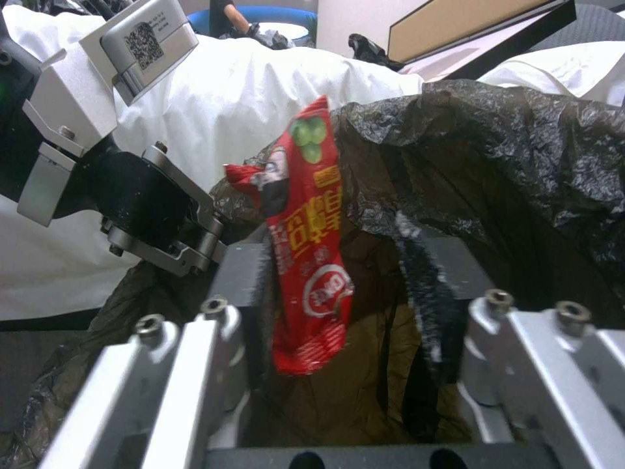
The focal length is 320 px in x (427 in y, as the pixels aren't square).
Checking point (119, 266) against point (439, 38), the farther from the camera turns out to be point (439, 38).
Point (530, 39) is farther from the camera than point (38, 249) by 24.6 centimeters.
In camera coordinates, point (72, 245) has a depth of 38.0 centimeters.
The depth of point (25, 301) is 40.4 centimeters.
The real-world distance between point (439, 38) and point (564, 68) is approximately 120.0 centimeters.
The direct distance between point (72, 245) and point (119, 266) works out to 5.5 centimeters.
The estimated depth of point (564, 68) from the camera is 52.9 centimeters.
